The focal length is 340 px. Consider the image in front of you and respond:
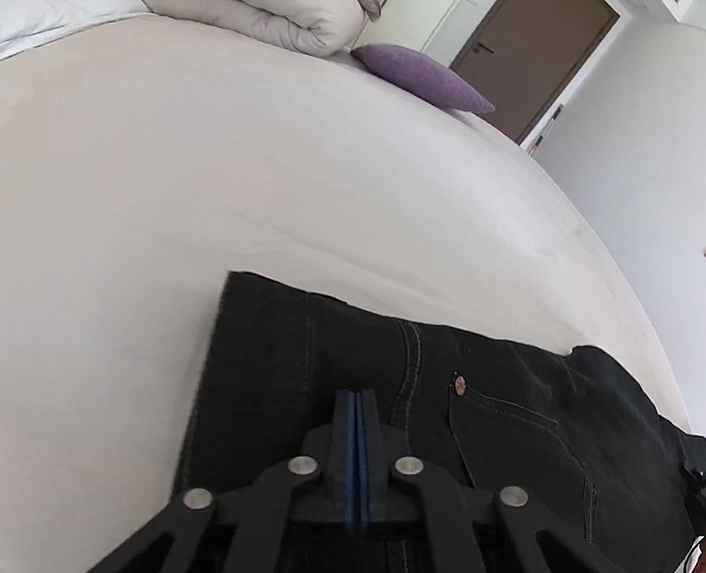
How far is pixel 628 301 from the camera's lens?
562mm

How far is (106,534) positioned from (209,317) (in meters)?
0.111

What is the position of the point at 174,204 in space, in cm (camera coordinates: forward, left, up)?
(19.2, 11.3, 5.3)

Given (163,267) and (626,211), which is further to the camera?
(626,211)

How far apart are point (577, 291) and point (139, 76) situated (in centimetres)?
64.2

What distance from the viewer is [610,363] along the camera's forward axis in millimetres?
283

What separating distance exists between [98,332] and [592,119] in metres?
2.991

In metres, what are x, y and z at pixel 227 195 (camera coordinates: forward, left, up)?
(0.219, 0.086, 0.063)

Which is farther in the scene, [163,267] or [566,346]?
[566,346]

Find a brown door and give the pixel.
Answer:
(535, 37)

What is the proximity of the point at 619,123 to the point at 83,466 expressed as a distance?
278.9 cm

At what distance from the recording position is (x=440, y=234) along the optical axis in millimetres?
319

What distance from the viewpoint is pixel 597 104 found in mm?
1888

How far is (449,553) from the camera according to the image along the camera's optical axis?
45 mm

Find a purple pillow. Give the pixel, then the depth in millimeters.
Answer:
(423, 78), 839 millimeters

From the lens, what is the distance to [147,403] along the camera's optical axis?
0.374 ft

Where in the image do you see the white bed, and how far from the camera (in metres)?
(184, 192), 0.203 metres

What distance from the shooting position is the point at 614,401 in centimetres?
24.7

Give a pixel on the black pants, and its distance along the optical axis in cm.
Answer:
(518, 425), 18.0 cm

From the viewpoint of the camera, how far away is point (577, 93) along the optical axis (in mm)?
2165

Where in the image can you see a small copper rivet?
[459, 383]

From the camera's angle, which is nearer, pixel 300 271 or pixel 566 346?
pixel 300 271
